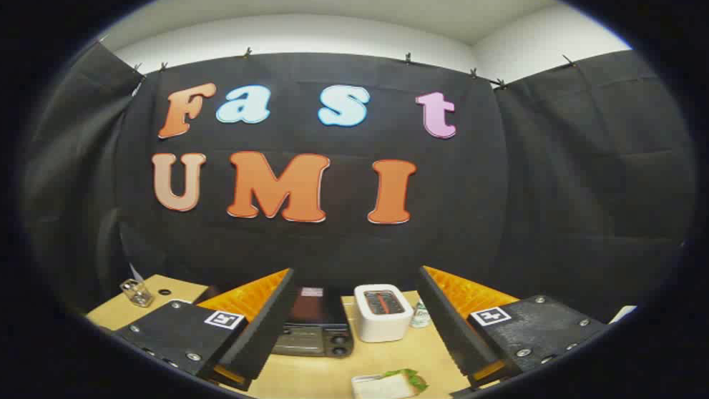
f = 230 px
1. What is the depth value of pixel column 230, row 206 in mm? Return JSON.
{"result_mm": 684}
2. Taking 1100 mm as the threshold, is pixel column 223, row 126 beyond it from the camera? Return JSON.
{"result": false}
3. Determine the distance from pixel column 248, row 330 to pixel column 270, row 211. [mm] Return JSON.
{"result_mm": 670}
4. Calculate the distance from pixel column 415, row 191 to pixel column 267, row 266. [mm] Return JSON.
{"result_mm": 580}
